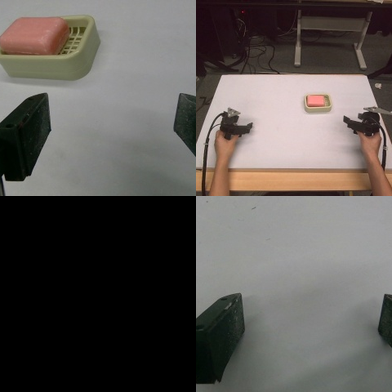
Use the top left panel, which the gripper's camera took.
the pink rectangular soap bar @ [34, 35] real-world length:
8.3 cm
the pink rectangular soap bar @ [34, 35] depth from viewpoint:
20.2 cm
